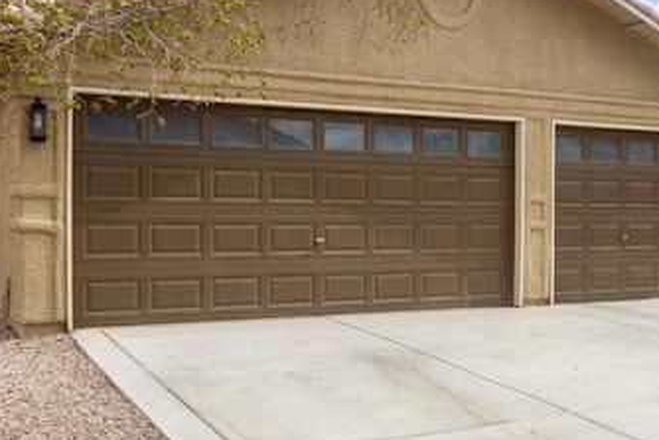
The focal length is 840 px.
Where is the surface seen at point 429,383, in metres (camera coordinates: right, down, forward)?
(0.82, 1.33, 7.01)

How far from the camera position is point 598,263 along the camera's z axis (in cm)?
1156

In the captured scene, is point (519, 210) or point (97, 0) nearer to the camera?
point (97, 0)

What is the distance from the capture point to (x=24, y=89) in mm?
8033

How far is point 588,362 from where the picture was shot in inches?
312

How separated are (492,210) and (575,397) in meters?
4.39

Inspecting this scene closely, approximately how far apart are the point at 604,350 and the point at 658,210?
13.9 feet

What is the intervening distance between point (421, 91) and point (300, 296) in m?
2.83

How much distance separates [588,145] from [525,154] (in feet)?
3.82

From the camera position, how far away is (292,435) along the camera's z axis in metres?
5.73

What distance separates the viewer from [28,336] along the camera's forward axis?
8563mm

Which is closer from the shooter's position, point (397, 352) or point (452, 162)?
point (397, 352)

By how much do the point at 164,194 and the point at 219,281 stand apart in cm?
115

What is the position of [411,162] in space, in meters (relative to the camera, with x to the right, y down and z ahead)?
(1.00, -0.70, 10.27)

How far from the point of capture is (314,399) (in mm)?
6524

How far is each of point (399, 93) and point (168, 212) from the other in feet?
10.0

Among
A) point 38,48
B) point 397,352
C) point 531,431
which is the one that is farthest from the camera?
point 397,352

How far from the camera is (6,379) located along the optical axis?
23.1 ft

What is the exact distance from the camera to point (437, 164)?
10.4 m

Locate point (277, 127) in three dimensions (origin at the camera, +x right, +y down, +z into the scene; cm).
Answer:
(-59, -106, 952)

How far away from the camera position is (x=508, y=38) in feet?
34.5

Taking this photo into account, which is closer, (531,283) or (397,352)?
(397,352)

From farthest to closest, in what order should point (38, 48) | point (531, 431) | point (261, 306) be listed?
point (261, 306) → point (531, 431) → point (38, 48)
